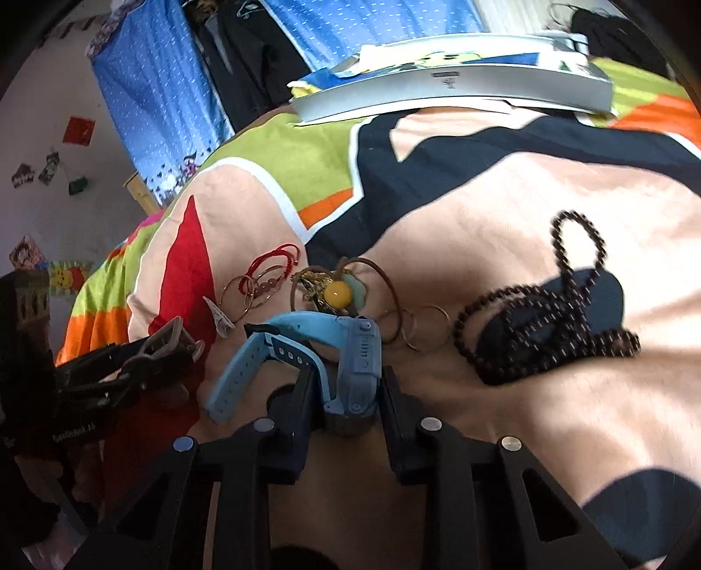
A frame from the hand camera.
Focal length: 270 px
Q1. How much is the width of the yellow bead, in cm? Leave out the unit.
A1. 1.8

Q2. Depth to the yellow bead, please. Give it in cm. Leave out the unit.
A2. 17.2

